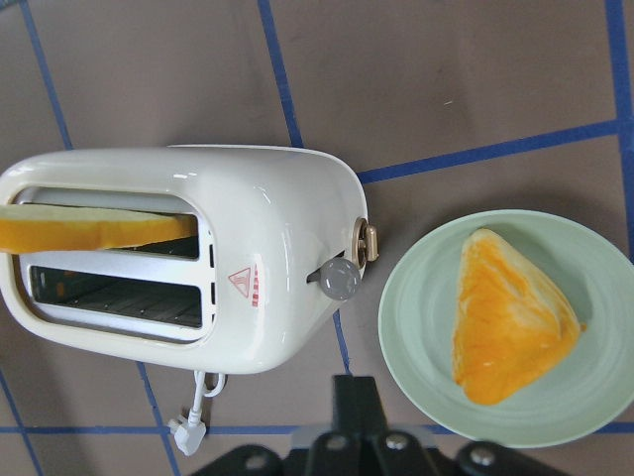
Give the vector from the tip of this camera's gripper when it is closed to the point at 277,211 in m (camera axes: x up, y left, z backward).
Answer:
(0.072, 0.034, -0.078)

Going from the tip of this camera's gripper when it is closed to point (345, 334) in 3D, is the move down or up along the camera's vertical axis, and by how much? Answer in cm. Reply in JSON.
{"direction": "down", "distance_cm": 3.3}

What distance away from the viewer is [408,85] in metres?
0.354

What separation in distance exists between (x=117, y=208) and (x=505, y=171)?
10.77 inches

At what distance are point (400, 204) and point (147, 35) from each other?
0.893 feet

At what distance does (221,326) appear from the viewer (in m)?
0.259

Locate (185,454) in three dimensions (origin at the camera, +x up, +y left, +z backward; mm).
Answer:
(-236, 148, -492)

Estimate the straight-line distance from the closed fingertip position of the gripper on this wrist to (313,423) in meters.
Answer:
0.332

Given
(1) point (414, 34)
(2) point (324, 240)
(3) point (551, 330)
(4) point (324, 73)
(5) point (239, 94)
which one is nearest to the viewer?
(2) point (324, 240)

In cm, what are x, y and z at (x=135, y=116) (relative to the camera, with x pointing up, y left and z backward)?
(11.3, 17.9, -43.6)

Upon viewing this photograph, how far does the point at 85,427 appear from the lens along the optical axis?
576 millimetres

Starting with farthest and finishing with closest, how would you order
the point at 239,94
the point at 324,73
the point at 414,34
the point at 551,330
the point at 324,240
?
the point at 239,94
the point at 324,73
the point at 414,34
the point at 551,330
the point at 324,240

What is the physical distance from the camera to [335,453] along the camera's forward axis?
4.28 inches

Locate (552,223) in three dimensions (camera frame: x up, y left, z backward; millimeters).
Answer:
(8, -165, -329)

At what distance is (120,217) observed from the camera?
236 mm

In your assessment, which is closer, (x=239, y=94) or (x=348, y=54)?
(x=348, y=54)

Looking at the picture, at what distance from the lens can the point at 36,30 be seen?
445mm

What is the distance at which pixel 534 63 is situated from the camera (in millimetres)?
323

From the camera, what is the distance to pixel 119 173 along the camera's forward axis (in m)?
0.261

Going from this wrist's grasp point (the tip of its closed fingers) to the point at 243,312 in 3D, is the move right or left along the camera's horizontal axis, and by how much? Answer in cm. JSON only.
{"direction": "left", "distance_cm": 5.5}

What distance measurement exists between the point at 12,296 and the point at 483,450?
31.6 cm

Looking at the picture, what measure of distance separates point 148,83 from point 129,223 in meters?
0.242

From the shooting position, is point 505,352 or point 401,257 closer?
point 505,352

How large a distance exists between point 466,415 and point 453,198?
0.187 meters

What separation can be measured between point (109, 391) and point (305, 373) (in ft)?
0.856

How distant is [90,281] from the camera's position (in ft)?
1.085

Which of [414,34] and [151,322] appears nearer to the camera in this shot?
[151,322]
